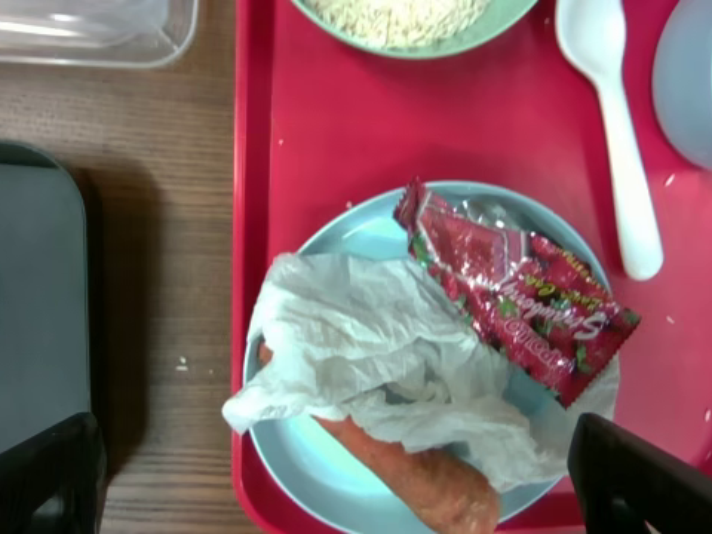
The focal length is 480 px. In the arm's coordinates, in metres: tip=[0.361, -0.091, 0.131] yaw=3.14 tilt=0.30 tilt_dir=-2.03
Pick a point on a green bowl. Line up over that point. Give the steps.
Green bowl: pixel (496, 22)
Where the gripper would land: (304, 308)
Gap right in the image ≈ 0.072 m
Gap up in the image ≈ 0.109 m
Image right, in the arm's axes = (cos(yaw), sin(yaw)) = (cos(3.14), sin(3.14)) = (-1.000, 0.002)
Image up, in the arm's axes = (-sin(yaw), cos(yaw)) = (-0.002, -1.000)
Move = gap right · image right + gap up · image up = 0.072 · (-1.000, 0.002) + 0.109 · (-0.002, -1.000) = (-0.072, -0.109) m
New position = tip + move = (0.361, -0.091) + (-0.072, -0.109) = (0.289, -0.200) m
Length of the move = √((-0.072)² + (-0.109)²) = 0.131 m
Lined up already (within 0.02 m)? 0.131 ≥ 0.02, so no
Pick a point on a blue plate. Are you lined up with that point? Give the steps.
Blue plate: pixel (325, 479)
Where the gripper would land: (304, 308)
Gap right in the image ≈ 0.012 m
Gap up in the image ≈ -0.101 m
Image right, in the arm's axes = (cos(yaw), sin(yaw)) = (cos(3.14), sin(3.14)) = (-1.000, 0.002)
Image up, in the arm's axes = (-sin(yaw), cos(yaw)) = (-0.002, -1.000)
Move = gap right · image right + gap up · image up = 0.012 · (-1.000, 0.002) + (-0.101) · (-0.002, -1.000) = (-0.012, 0.101) m
New position = tip + move = (0.361, -0.091) + (-0.012, 0.101) = (0.349, 0.010) m
Length of the move = √((-0.012)² + 0.101²) = 0.102 m
Lined up (within 0.02 m)? 0.102 ≥ 0.02, so no
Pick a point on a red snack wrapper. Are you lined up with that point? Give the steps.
Red snack wrapper: pixel (545, 313)
Where the gripper would land: (304, 308)
Gap right in the image ≈ 0.115 m
Gap up in the image ≈ -0.012 m
Image right, in the arm's axes = (cos(yaw), sin(yaw)) = (cos(3.14), sin(3.14)) = (-1.000, 0.002)
Image up, in the arm's axes = (-sin(yaw), cos(yaw)) = (-0.002, -1.000)
Move = gap right · image right + gap up · image up = 0.115 · (-1.000, 0.002) + (-0.012) · (-0.002, -1.000) = (-0.115, 0.012) m
New position = tip + move = (0.361, -0.091) + (-0.115, 0.012) = (0.246, -0.079) m
Length of the move = √((-0.115)² + 0.012²) = 0.116 m
Lined up (within 0.02 m)? 0.116 ≥ 0.02, so no
